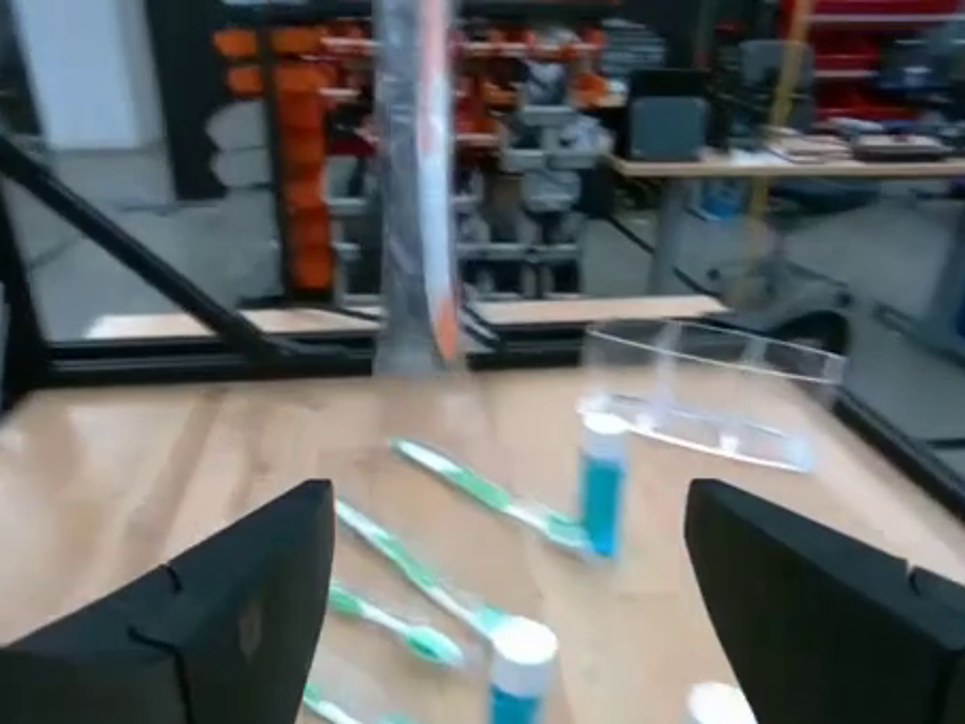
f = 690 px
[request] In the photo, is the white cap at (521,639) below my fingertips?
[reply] Yes.
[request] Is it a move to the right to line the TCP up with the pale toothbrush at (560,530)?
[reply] Yes
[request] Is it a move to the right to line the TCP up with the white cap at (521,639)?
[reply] Yes
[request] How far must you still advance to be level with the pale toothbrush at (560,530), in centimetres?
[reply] About 29.2 cm along the axis.
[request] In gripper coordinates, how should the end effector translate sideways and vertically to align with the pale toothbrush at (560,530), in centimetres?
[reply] You'd move 6.5 cm right and 19.0 cm down.
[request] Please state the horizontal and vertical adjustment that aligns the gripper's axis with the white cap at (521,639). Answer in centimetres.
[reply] You'd move 1.9 cm right and 12.9 cm down.
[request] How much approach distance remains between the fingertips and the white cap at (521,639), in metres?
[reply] Something like 0.118 m.
